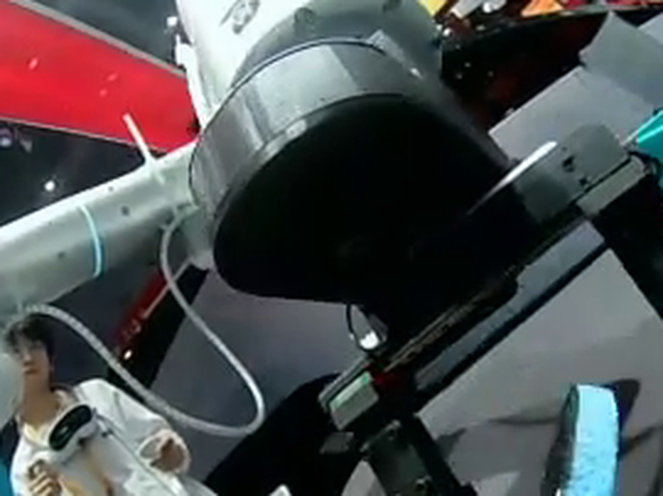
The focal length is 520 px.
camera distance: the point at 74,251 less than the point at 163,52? yes
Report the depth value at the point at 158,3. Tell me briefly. 513 cm.
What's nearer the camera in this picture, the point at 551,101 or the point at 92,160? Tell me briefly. That's the point at 551,101.
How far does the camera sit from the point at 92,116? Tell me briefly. 539 cm or so.
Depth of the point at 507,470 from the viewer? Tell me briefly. The point at 507,470 sits about 40 cm away.
